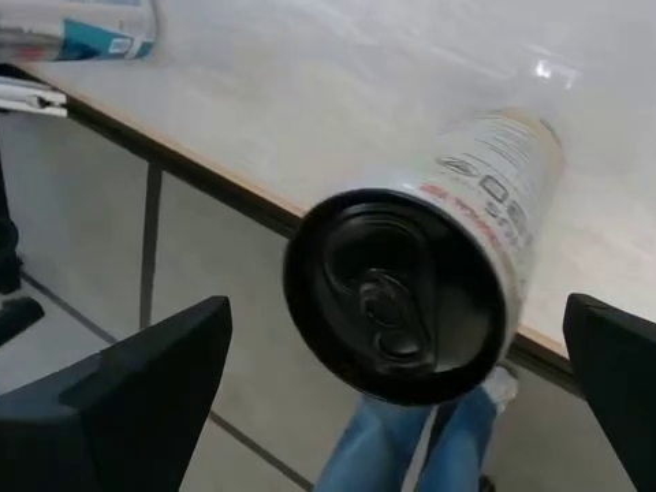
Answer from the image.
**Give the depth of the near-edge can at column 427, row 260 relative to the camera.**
9.7 cm

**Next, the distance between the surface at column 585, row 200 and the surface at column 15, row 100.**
43.4 cm

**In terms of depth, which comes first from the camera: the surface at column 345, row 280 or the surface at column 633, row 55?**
the surface at column 345, row 280

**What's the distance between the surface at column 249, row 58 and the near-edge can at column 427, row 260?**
22.4 cm

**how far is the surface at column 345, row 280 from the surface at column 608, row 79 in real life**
16.4 cm

